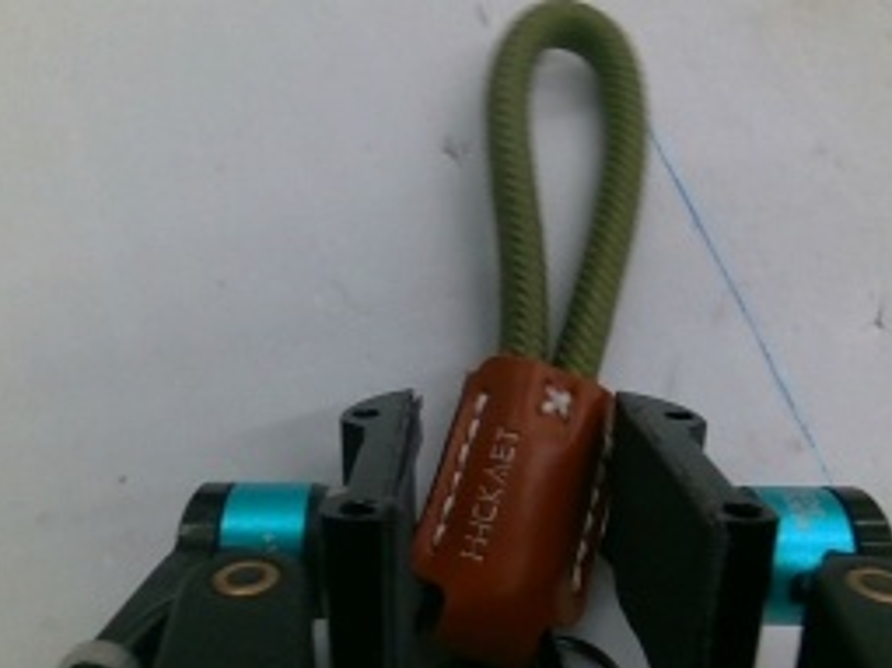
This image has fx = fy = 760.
- What's the biggest dimension of the brown tag at x=515, y=508? No need to be exact.
- around 0.04 m
